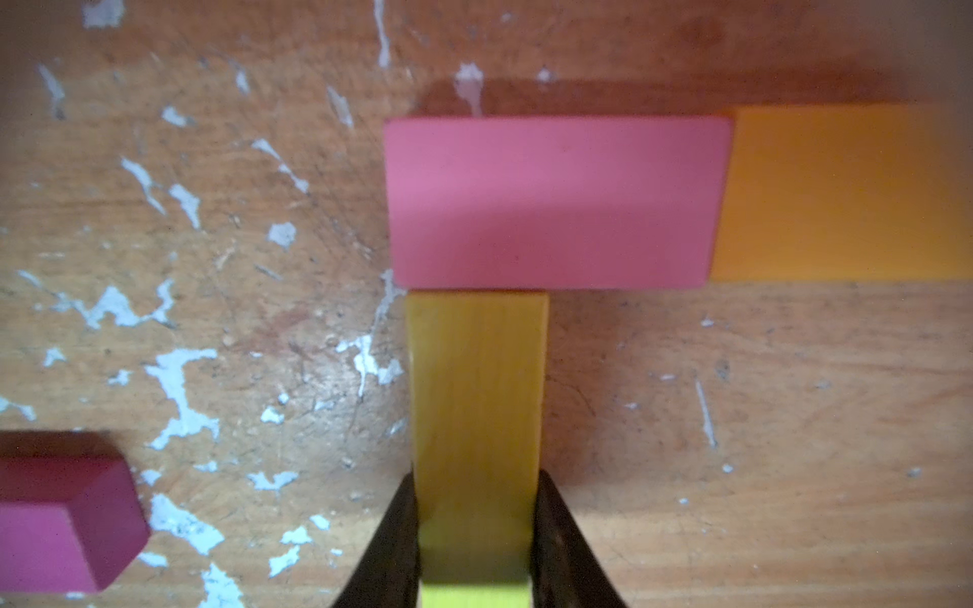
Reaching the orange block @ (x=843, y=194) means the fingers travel three inches to the right, three inches up and zero inches forward.
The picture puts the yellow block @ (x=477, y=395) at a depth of three inches.
